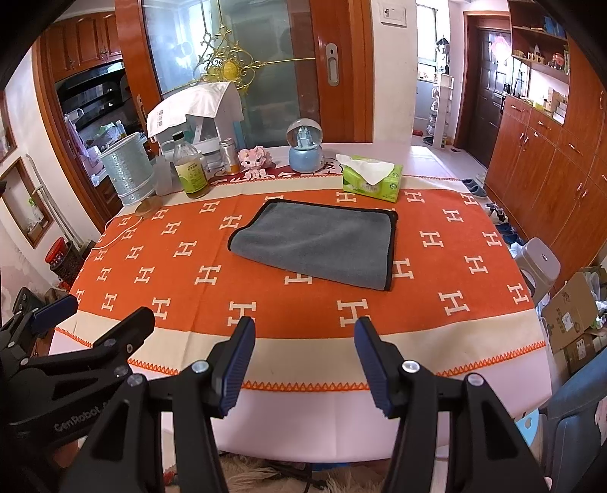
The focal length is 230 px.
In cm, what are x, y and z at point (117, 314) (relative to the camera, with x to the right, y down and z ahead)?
(-39.6, 11.4, 36.5)

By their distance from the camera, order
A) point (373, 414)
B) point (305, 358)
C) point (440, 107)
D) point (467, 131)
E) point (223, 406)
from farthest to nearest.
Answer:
point (467, 131) → point (440, 107) → point (305, 358) → point (373, 414) → point (223, 406)

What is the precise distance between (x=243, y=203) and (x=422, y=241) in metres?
0.425

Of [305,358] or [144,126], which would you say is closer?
[305,358]

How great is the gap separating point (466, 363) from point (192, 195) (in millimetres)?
735

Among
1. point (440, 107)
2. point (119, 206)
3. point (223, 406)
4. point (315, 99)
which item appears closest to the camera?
point (223, 406)

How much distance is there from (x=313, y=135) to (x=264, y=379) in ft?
1.915

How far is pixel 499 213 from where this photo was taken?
142.1 centimetres

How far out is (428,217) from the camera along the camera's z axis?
1.527 ft

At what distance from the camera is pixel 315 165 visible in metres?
0.605

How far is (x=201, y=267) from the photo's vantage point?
1.407 feet

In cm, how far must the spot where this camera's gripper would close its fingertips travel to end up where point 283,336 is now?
21.2

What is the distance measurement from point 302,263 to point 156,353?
0.298 m

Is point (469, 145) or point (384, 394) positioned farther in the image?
point (469, 145)

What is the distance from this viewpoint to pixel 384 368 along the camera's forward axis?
82mm

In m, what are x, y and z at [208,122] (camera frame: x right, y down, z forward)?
(-0.305, -0.438, 0.595)

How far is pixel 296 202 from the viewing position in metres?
0.516

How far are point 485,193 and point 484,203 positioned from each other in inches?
7.70

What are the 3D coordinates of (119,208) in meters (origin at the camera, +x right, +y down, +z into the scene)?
(-1.346, -0.382, 1.260)

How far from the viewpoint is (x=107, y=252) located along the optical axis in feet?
1.646

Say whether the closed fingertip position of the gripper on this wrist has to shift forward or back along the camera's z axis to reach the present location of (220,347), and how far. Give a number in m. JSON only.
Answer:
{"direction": "back", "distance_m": 0.034}

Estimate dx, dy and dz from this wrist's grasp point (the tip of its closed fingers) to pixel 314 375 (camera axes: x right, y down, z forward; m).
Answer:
(0.013, 0.117, 0.155)

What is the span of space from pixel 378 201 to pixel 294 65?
0.585 meters

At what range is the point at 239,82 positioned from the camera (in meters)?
0.619

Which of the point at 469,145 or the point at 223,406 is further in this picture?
the point at 469,145

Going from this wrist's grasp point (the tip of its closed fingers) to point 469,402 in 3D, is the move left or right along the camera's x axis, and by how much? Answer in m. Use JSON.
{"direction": "right", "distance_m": 0.058}

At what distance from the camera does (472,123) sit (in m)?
2.115
